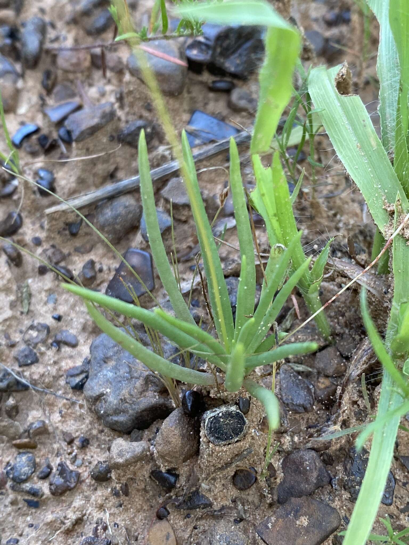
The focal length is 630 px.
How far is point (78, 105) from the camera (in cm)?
27.8
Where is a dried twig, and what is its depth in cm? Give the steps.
Location: (135, 180)
Opposite edges: (47, 212), (250, 135)
Size in pixels = √((250 − 47)² + (212 − 135)²) = 217 px
Physical size ≈ 8.8 cm
Distance from the camera = focal length × physical size ÷ size in pixels = 630 × 8.8 ÷ 217 = 25.5 cm
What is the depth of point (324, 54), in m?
0.287
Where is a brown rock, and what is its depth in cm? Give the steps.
Location: (177, 439)
Opposite edges: (170, 466), (182, 409)
Size in pixels = √((182 − 170)² + (466 − 409)²) = 58 px
Physical size ≈ 1.9 cm
Distance from the camera = focal length × physical size ÷ size in pixels = 630 × 1.9 ÷ 58 = 20.6 cm
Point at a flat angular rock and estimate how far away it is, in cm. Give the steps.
Location: (122, 388)
Opposite edges: (91, 344), (150, 424)
Size in pixels = √((150 − 91)² + (424 − 344)²) = 99 px
Physical size ≈ 3.4 cm
Distance from the camera = focal length × physical size ÷ size in pixels = 630 × 3.4 ÷ 99 = 21.6 cm
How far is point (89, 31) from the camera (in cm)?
29.2
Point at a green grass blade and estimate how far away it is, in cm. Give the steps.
Location: (209, 253)
Opposite edges: (183, 131), (229, 350)
Size in pixels = √((229 − 183)² + (350 − 131)²) = 224 px
Physical size ≈ 6.6 cm
Distance from the camera = focal length × physical size ÷ size in pixels = 630 × 6.6 ÷ 224 = 18.6 cm
